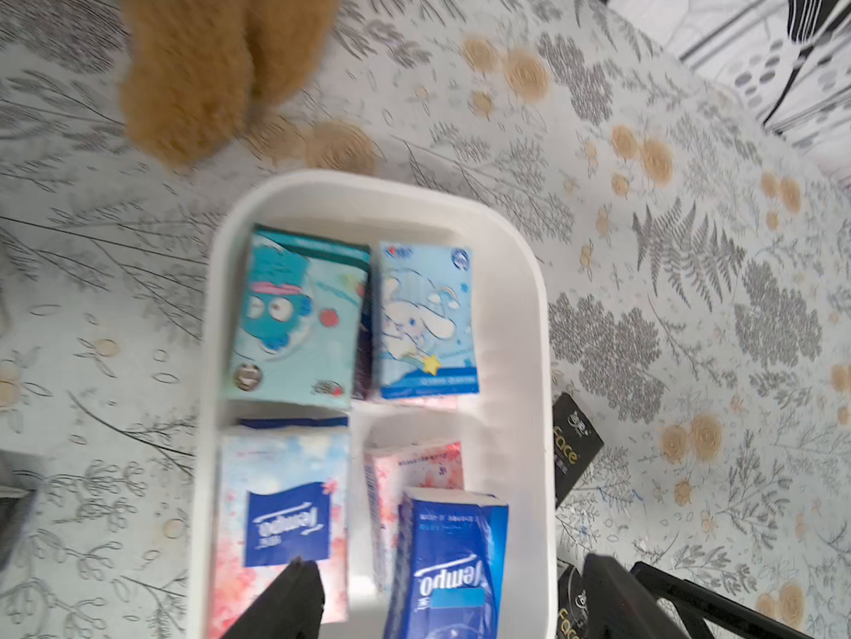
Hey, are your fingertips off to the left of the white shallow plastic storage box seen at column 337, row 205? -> No.
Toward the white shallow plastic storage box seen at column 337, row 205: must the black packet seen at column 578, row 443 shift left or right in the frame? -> Left.
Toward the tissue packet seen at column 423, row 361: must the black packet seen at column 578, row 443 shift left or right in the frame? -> Left.
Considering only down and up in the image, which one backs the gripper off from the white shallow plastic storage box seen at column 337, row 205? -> Down.
